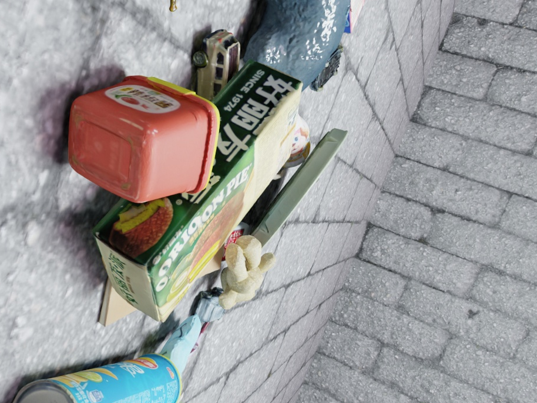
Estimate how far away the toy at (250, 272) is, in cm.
73.1
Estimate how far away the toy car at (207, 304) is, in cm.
78.9
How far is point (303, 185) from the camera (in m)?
0.80
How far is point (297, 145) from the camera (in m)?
0.71
